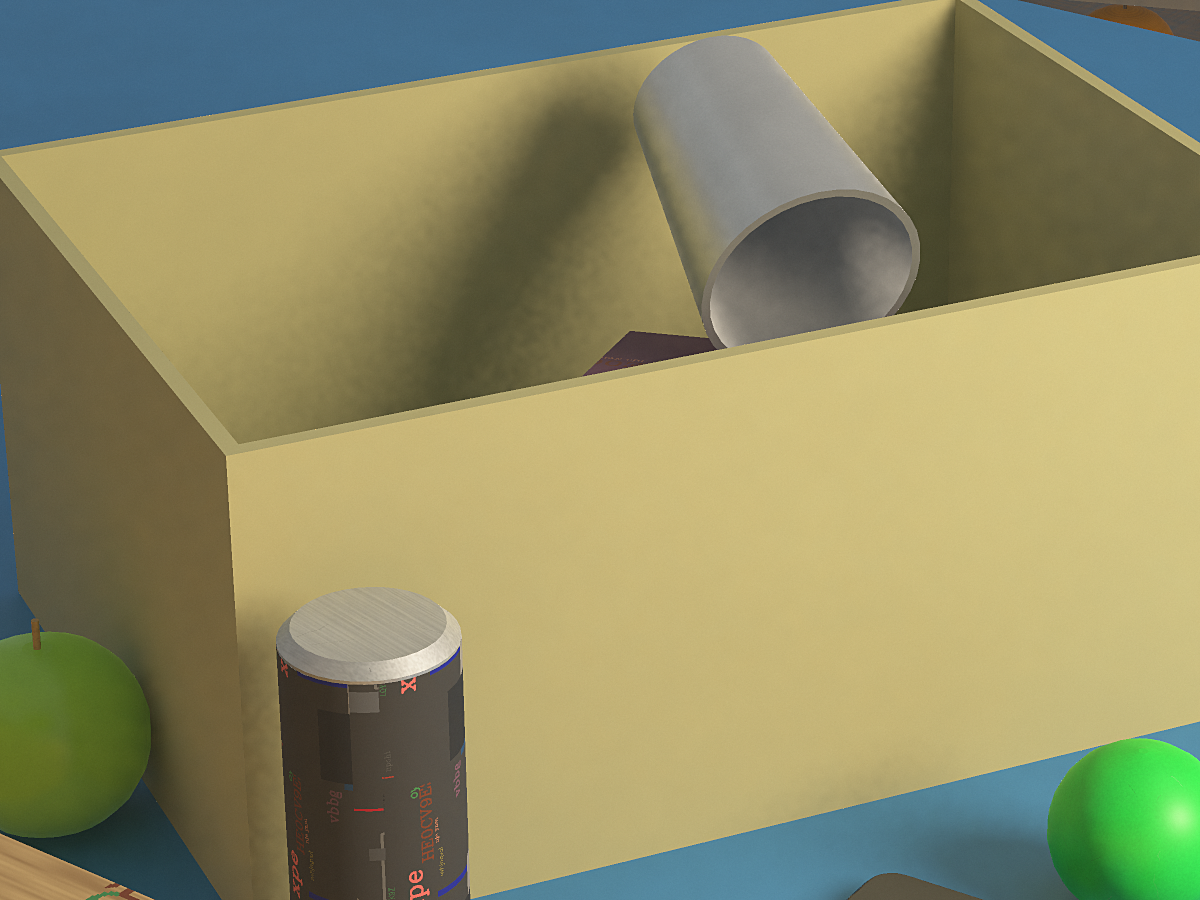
Tell me how far into the scene point column 553, row 697 sits, measured from the camera. Round it. Answer: 1.3 m.
Which has more distance from the camera: point column 800, row 20 or point column 663, row 570? Answer: Point column 800, row 20.
How far is point column 229, row 775 away from the cup located at column 757, row 167? Round it. Answer: 0.3 m.
If I'm looking through this camera, how far away is point column 229, row 775? Round it. Answer: 1.2 m.
What's the range from the camera to the cup located at column 757, row 167? Round it. Answer: 1.4 m.
